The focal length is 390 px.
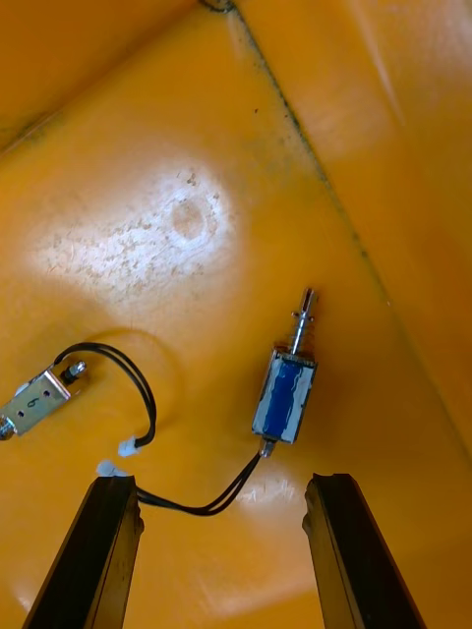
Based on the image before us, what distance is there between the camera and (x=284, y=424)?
131 millimetres

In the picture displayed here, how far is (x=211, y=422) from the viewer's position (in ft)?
0.503

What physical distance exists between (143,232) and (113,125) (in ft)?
0.123

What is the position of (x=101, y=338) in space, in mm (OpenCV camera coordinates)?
(-49, 13, 151)

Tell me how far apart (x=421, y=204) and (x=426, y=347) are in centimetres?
4.9

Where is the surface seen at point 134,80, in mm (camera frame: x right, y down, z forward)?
(-31, -75, 128)

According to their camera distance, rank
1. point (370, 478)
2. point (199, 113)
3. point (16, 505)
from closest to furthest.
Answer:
1. point (199, 113)
2. point (370, 478)
3. point (16, 505)

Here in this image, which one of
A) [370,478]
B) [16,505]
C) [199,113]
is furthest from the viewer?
[16,505]

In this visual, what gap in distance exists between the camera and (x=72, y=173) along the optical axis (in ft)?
0.451

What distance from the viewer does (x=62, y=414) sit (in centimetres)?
16.1

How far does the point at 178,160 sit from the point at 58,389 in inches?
3.65

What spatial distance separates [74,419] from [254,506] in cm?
8.3

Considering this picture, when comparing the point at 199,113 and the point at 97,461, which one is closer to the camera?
the point at 199,113

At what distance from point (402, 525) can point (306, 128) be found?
15.6cm

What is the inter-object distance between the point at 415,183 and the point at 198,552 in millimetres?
172

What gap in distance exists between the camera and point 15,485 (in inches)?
6.79

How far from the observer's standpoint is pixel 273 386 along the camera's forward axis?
0.130 metres

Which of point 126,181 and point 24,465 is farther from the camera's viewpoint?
point 24,465

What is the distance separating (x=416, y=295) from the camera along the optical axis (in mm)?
133

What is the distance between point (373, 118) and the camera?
122mm

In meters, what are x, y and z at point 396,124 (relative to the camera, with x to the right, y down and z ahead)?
(0.054, -0.057, 0.122)

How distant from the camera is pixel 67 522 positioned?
17.4 cm
